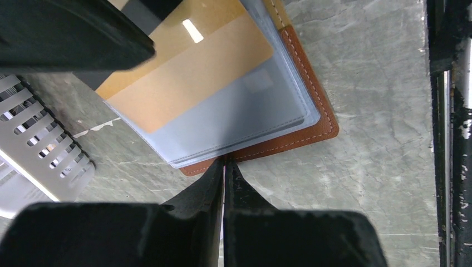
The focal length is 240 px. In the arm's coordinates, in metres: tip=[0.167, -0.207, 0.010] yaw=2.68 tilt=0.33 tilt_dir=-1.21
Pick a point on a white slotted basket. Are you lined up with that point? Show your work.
White slotted basket: pixel (46, 164)
Where the gripper would land: (227, 158)
Error right in the image ≈ -0.112 m
Error up in the image ≈ -0.003 m
Image right, in the arm's axes = (cos(yaw), sin(yaw)) = (cos(2.68), sin(2.68)) = (-0.895, 0.445)
Image up, in the arm's axes = (-sin(yaw), cos(yaw)) = (-0.445, -0.895)
Move = error right * image right + error up * image up = -0.112 * (-0.895, 0.445) + (-0.003) * (-0.445, -0.895) = (0.102, -0.047) m
Goal = tip + move = (0.167, -0.207) + (0.102, -0.047) = (0.269, -0.254) m
Length of the move = sqrt(0.102^2 + (-0.047)^2) = 0.112 m
Lined up (within 0.02 m)? 0.112 >= 0.02, so no
